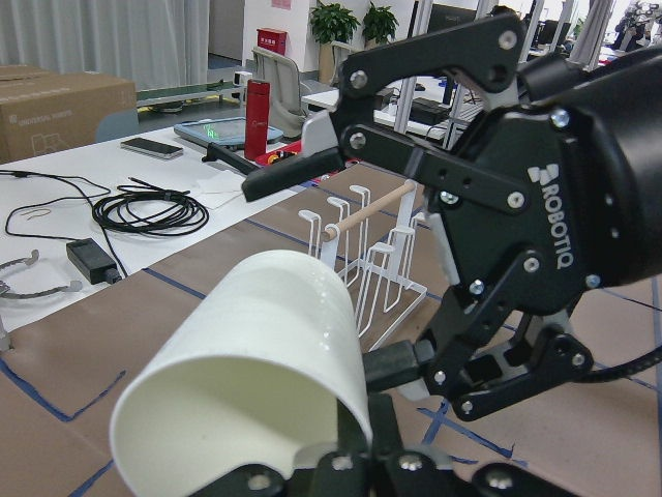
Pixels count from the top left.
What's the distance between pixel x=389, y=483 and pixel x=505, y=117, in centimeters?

12.1

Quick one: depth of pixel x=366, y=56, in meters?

0.153

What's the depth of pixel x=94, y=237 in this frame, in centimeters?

92.7

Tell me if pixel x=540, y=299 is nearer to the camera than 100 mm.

no

